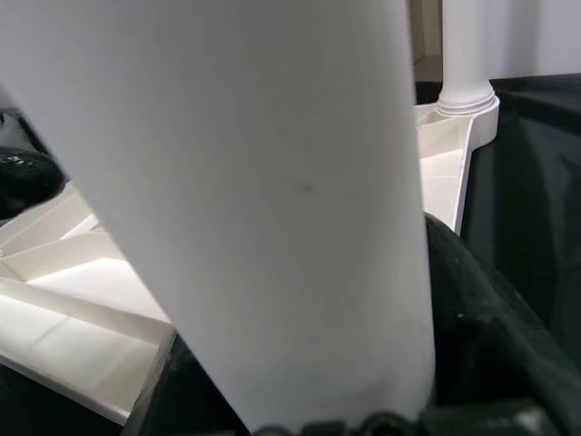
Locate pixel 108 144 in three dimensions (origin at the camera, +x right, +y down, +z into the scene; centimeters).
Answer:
(-2.6, -1.0, 5.2)

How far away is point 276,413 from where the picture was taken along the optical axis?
6.0cm

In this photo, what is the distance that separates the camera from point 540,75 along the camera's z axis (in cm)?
42.0

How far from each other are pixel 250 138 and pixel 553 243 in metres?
0.266

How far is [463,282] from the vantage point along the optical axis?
0.061 metres

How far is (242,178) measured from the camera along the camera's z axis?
0.182 ft

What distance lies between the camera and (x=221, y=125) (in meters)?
0.052

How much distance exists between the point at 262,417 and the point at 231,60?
0.055 meters

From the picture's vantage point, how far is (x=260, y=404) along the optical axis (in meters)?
0.060

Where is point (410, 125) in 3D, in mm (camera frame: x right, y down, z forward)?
(20, -15, 62)

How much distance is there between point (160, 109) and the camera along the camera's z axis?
50mm

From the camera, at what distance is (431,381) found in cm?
6.1

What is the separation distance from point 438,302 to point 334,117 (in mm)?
34

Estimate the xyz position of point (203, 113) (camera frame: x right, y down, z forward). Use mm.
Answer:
(-12, -14, 51)

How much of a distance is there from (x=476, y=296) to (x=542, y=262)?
21.9 cm

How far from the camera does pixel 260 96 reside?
51 millimetres

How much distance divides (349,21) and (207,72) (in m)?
0.020
